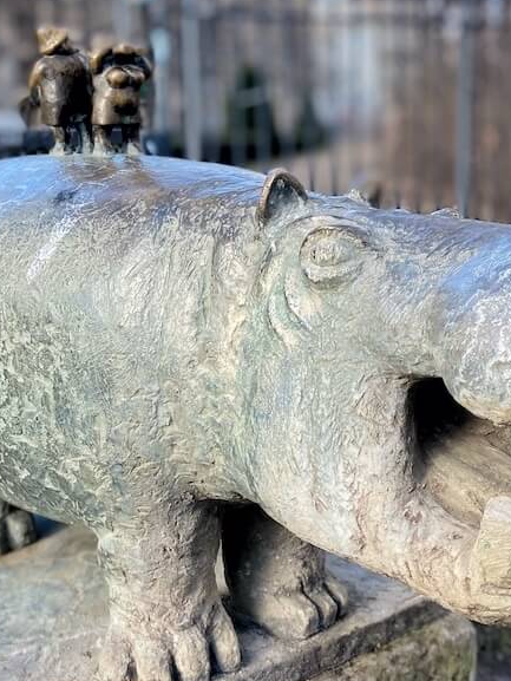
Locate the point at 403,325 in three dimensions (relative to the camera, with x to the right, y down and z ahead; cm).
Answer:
(19, -2, 129)

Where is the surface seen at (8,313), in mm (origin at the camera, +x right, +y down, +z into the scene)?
(-420, -47, 1720)

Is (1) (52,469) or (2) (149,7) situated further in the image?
(2) (149,7)

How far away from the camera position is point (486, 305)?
1163 millimetres

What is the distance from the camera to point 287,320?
1437 millimetres

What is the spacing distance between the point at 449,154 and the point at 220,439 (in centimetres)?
1135

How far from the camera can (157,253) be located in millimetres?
1600

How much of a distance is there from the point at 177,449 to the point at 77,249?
14.4 inches

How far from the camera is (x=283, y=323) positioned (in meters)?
1.44

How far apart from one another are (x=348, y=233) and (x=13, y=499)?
3.14ft

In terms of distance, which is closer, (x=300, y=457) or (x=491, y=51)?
(x=300, y=457)

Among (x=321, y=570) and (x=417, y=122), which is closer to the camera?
(x=321, y=570)

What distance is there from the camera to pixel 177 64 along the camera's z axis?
905 cm

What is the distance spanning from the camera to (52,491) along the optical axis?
181cm

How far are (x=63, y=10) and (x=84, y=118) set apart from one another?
1029 inches

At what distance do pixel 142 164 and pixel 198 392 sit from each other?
0.53 m

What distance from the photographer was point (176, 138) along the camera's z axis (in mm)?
7741

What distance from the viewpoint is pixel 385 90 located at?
1186cm

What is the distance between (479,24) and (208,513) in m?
7.31

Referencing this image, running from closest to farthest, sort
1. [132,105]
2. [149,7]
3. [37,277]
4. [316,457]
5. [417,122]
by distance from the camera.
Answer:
[316,457]
[37,277]
[132,105]
[149,7]
[417,122]

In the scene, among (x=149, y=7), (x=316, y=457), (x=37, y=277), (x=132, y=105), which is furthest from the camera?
(x=149, y=7)

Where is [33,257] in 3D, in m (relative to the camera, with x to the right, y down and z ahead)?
(-0.37, -0.14, 1.70)

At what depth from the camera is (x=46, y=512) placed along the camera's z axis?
1.91m
